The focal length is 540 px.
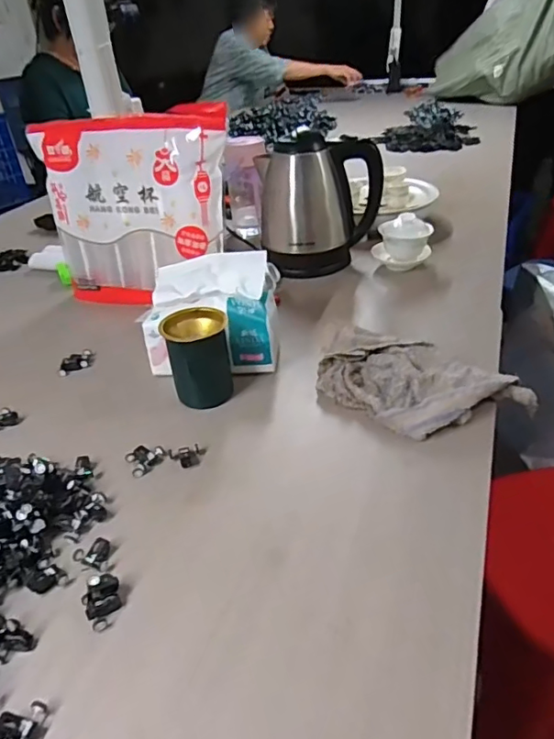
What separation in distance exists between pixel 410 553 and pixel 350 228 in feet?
2.06

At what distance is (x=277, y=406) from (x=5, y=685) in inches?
14.31

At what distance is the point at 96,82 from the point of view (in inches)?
31.13

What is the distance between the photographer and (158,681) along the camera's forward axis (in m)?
0.38

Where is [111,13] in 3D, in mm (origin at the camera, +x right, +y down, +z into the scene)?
(-482, -1038, 1568)

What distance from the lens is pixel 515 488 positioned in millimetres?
826

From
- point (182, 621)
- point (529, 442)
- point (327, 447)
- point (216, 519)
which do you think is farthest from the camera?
point (529, 442)

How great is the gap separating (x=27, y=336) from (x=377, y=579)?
0.64 meters

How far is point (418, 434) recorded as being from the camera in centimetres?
56.3

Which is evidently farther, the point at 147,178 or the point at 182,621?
the point at 147,178

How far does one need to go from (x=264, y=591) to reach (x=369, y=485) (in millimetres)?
142

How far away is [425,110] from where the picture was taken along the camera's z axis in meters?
2.01

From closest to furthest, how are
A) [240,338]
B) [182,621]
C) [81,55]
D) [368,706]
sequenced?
[368,706], [182,621], [240,338], [81,55]

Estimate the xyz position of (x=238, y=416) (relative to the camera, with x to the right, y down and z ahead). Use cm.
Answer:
(-4.5, 5.4, 61.9)

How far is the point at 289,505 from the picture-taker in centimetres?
50.2

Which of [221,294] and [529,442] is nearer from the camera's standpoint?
[221,294]

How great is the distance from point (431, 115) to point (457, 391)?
5.516 ft

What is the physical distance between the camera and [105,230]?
830 millimetres

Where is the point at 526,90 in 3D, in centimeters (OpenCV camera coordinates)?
(92.8, -104.1, 200.6)

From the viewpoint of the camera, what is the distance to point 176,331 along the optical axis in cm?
63.7

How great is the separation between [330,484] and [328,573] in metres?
0.09

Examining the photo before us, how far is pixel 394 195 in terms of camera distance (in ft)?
3.41

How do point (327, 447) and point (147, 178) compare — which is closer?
point (327, 447)
